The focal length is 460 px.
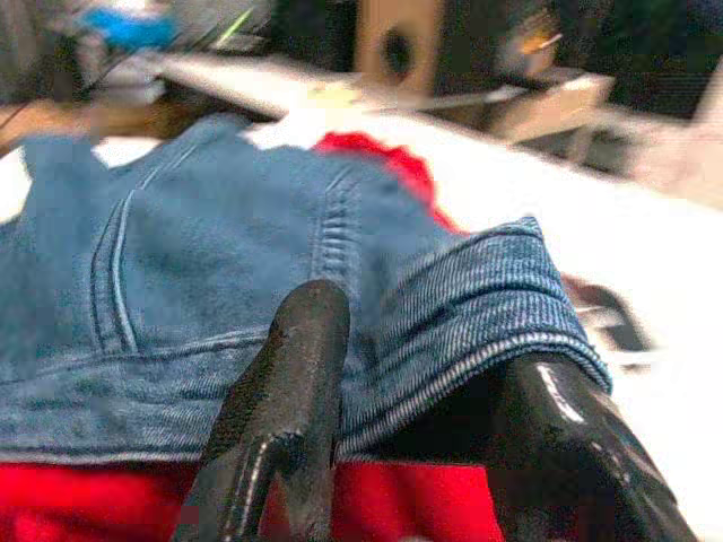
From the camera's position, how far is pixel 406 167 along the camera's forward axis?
44.9 centimetres

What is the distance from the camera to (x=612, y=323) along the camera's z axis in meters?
0.291

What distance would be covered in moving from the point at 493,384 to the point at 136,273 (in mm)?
112

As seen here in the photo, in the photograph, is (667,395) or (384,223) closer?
(384,223)

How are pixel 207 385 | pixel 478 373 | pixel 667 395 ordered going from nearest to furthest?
pixel 478 373, pixel 207 385, pixel 667 395

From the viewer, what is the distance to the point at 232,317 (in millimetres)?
121

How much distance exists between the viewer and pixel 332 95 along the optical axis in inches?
34.45

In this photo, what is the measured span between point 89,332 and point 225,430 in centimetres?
8.7

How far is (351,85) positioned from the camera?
982 mm

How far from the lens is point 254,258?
5.25 inches

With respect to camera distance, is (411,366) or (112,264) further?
(112,264)

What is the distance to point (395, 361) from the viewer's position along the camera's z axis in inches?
3.51

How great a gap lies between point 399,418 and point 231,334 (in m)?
0.054

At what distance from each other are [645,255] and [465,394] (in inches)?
14.88

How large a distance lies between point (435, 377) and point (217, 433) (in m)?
0.036

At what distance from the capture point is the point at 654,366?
26.0 centimetres

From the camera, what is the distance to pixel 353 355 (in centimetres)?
10.1

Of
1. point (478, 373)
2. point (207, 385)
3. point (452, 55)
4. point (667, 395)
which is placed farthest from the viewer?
point (452, 55)

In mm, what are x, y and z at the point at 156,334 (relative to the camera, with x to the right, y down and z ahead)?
(-56, 18, 122)

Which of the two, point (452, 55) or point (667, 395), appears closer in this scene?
point (667, 395)

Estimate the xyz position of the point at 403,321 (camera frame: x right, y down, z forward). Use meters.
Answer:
(0.008, 0.011, 0.092)

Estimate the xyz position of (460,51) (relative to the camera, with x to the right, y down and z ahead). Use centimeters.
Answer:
(19.6, -45.0, 93.8)

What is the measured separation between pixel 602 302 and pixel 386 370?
27.3 centimetres
